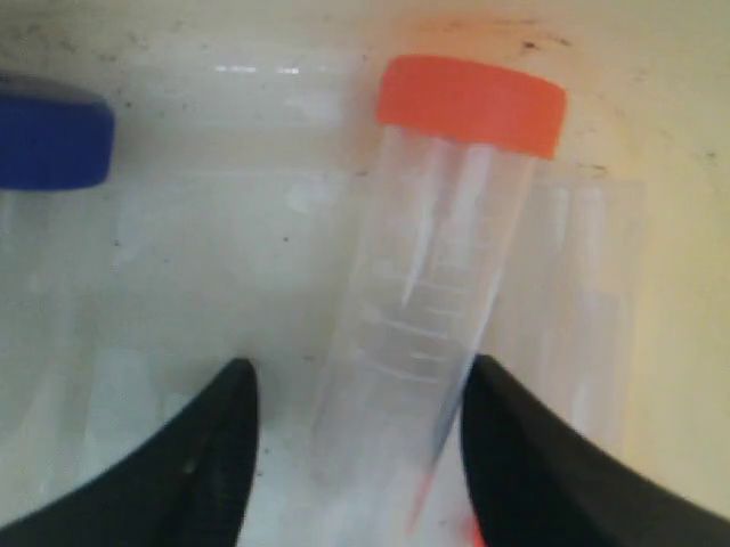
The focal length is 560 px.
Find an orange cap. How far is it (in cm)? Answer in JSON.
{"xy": [470, 103], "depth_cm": 9.9}
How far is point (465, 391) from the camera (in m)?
0.115
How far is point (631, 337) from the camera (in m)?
0.136
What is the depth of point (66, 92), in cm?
9.4
